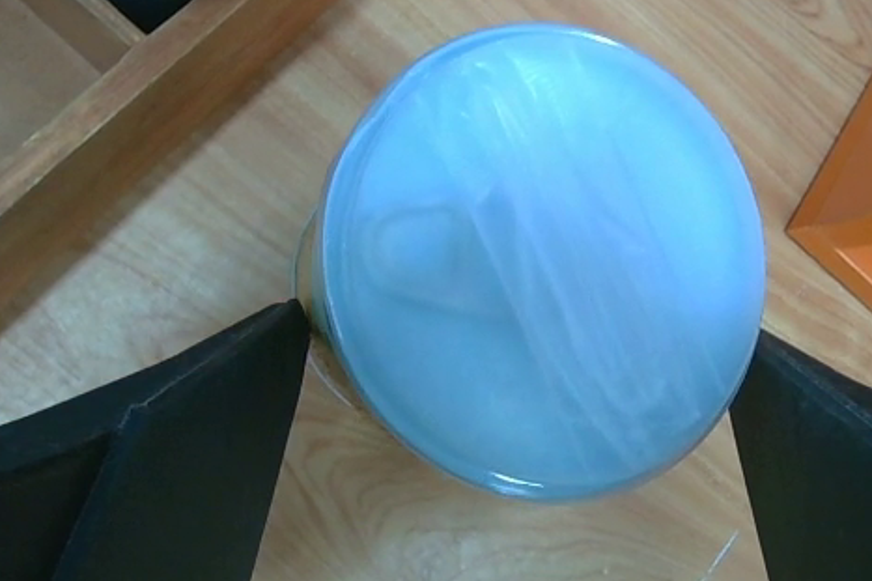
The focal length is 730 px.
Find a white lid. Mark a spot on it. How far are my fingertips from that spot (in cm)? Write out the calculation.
Where the fingertips would meet: at (513, 335), depth ≈ 14.9 cm
White lid: at (540, 260), depth ≈ 10.7 cm
Ahead = object depth − fingertip depth = 10.7 − 14.9 = -4.2 cm
Right of the fingertips ≈ 0.4 cm
Down from the fingertips ≈ -1.6 cm
Straight-line distance = √(ahead² + right² + down²) = √((-4.2)² + 0.4² + (-1.6)²) = 4.5 cm
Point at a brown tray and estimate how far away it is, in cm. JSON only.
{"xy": [2, 135], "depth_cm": 15.8}
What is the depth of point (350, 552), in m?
0.177
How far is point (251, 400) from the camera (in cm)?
12.1
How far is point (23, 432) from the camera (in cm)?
8.3
